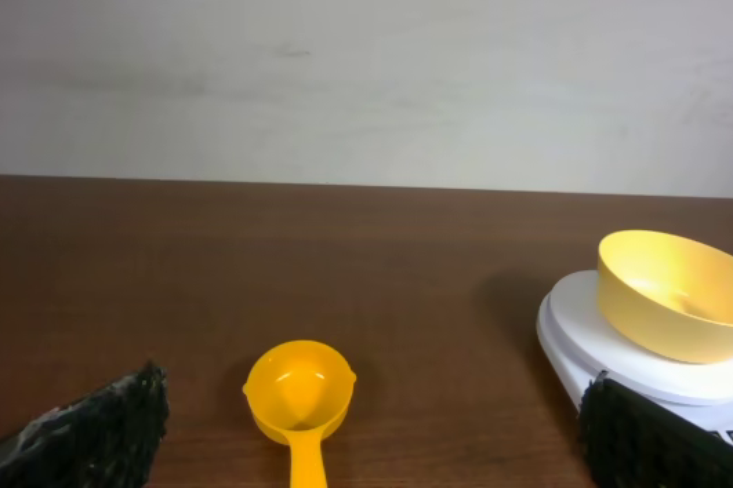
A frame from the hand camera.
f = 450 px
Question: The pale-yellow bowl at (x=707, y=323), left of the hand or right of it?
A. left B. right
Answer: B

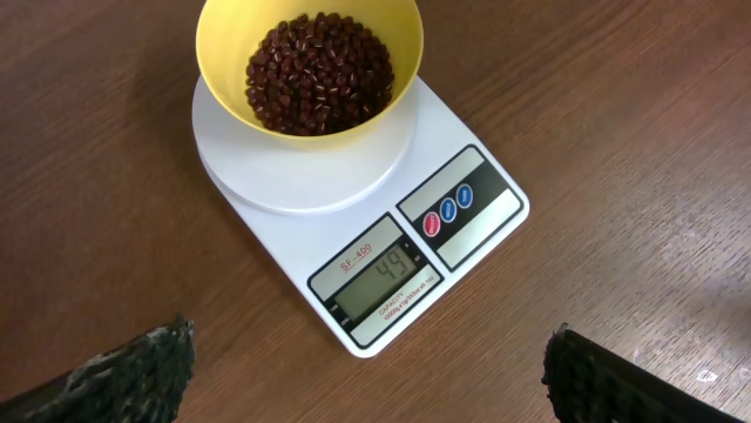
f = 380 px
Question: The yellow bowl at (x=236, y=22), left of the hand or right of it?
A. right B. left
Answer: B

